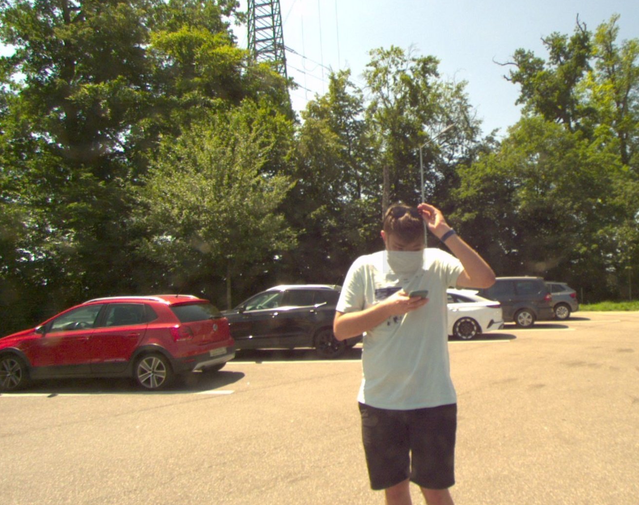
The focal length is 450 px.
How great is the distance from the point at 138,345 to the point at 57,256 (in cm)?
1781

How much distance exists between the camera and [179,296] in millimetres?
22565

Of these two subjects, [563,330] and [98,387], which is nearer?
[98,387]

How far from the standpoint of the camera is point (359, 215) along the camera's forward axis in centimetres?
2487

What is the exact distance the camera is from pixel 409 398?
1892 mm

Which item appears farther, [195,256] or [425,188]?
[425,188]

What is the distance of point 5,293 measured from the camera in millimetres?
22679

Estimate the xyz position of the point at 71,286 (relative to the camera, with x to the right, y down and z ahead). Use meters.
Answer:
(-10.47, 1.65, 23.07)

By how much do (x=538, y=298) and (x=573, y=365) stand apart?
20.0 feet

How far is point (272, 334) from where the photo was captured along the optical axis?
9938 mm

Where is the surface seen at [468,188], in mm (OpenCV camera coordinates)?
(9483, -4026, 26834)

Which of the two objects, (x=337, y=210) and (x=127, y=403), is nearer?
(x=127, y=403)

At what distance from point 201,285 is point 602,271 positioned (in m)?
25.5

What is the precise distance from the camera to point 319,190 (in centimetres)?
2549

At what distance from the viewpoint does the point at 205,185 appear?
1943 centimetres

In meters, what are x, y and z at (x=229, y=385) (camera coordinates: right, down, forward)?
(-1.44, 2.35, 8.22)

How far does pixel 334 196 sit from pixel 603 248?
17290 millimetres

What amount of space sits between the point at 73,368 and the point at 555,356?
871cm

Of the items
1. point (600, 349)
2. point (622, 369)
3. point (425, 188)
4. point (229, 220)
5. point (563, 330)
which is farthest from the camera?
point (425, 188)

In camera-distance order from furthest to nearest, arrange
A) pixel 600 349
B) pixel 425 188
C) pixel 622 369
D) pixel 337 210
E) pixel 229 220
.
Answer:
pixel 337 210 → pixel 425 188 → pixel 229 220 → pixel 600 349 → pixel 622 369

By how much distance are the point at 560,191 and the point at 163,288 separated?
25.0 m

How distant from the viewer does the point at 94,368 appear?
778cm

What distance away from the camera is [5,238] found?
51.9 ft
